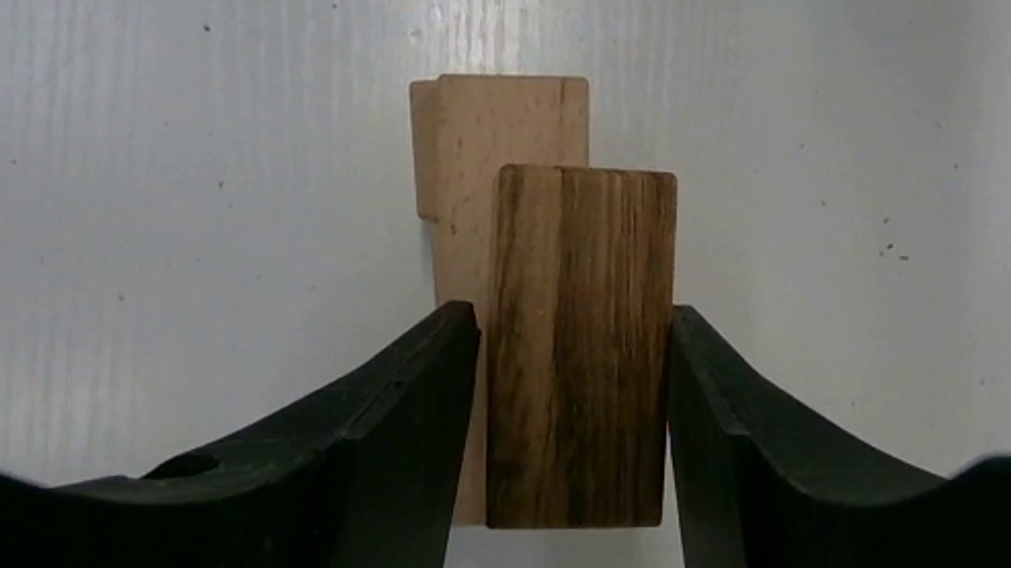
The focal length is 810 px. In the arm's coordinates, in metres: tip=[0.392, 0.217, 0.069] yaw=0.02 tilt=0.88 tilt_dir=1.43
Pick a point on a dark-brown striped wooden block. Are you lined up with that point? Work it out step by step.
Dark-brown striped wooden block: pixel (581, 349)
Spot straight below the gripper: (566, 323)
Offset right in the picture ≈ -0.001 m
Offset up in the picture ≈ -0.002 m
Picture right, in the arm's axes = (cos(yaw), sin(yaw)) = (cos(0.02), sin(0.02)) = (1.000, 0.020)
Picture up, in the arm's axes = (-sin(yaw), cos(yaw)) = (-0.020, 1.000)
Move = offset right × picture right + offset up × picture up = -0.001 × (1.000, 0.020) + (-0.002) × (-0.020, 1.000) = (-0.001, -0.002) m
Goal = tip + move = (0.392, 0.217) + (-0.001, -0.002) = (0.391, 0.215) m
Distance to move = √((-0.001)² + (-0.002)²) = 0.002 m
Lined up (within 0.02 m)? 0.002 < 0.02, so yes
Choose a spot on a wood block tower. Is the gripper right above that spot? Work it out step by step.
Wood block tower: pixel (509, 134)
Spot straight below the gripper: (566, 323)
Offset right in the picture ≈ -0.010 m
Offset up in the picture ≈ 0.036 m
Picture right, in the arm's axes = (cos(yaw), sin(yaw)) = (cos(0.02), sin(0.02)) = (1.000, 0.020)
Picture up, in the arm's axes = (-sin(yaw), cos(yaw)) = (-0.020, 1.000)
Move = offset right × picture right + offset up × picture up = -0.010 × (1.000, 0.020) + 0.036 × (-0.020, 1.000) = (-0.011, 0.036) m
Goal = tip + move = (0.392, 0.217) + (-0.011, 0.036) = (0.381, 0.253) m
Distance to move = √((-0.011)² + 0.036²) = 0.038 m
Lined up (within 0.02 m)? 0.038 ≥ 0.02, so no
